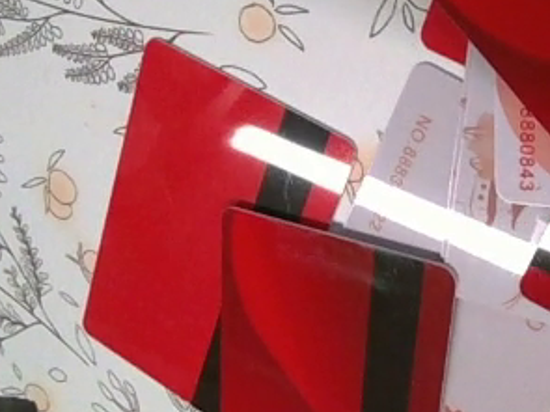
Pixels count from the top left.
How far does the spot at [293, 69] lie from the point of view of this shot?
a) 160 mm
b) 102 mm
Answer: a)
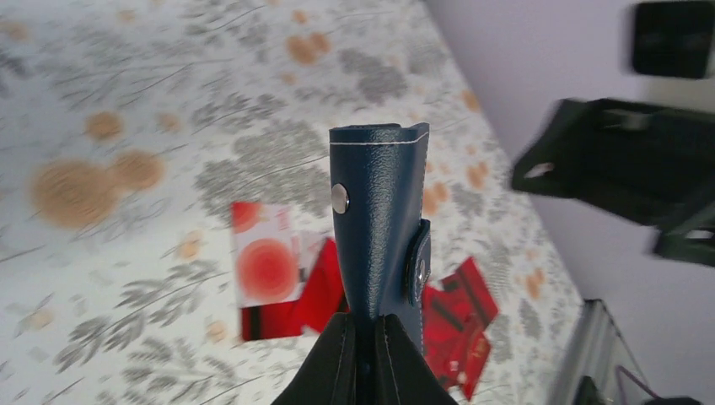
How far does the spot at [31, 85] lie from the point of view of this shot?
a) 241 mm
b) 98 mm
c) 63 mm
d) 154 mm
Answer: a)
